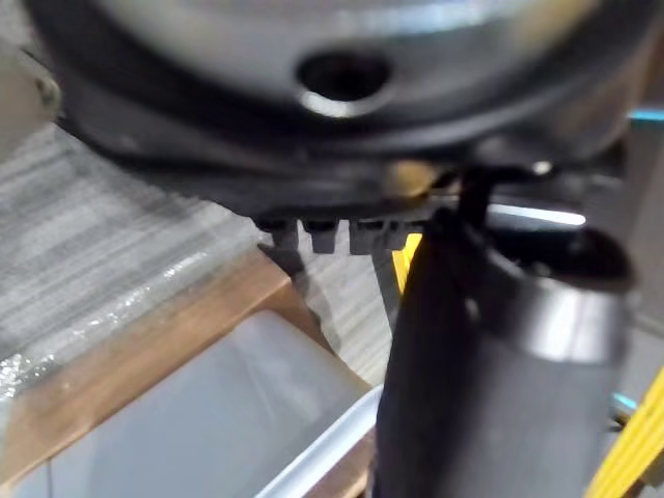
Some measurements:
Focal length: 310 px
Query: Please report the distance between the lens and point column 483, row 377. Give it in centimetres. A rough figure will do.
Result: Approximately 5cm.
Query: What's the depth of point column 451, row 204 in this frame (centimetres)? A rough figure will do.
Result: Approximately 6cm.
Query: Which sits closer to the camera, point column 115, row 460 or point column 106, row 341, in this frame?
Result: Point column 115, row 460.
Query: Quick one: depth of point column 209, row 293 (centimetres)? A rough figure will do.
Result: Approximately 64cm.
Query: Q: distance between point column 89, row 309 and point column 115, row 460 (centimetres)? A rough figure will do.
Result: Approximately 35cm.
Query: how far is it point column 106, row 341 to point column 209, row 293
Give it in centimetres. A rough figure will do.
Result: Approximately 22cm.
